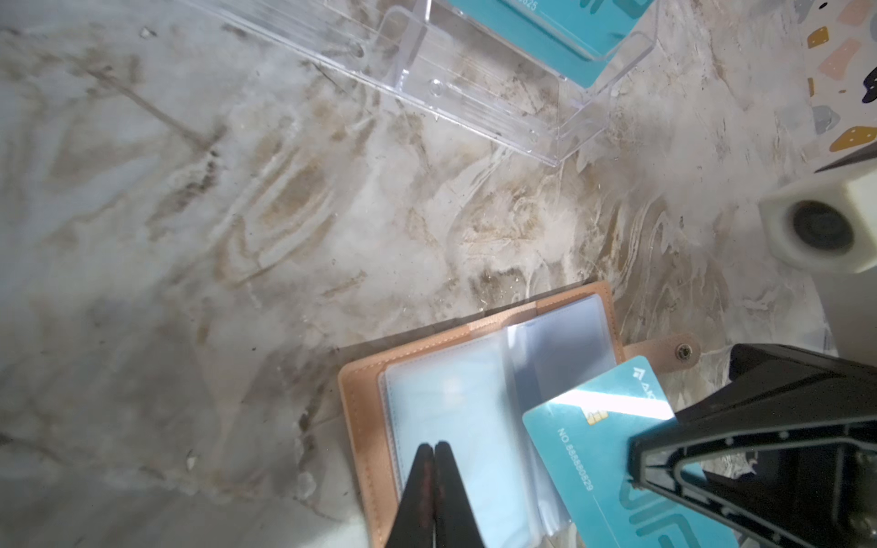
Input: Are the gripper's fingertips right or left of the pink card holder at (363, 427) from this viewpoint?
A: left
B: right
Output: B
Input: Is the sleeve at (451, 403) offset from the gripper's forward axis by more than 30 millimetres?
A: No
B: Yes
Output: A
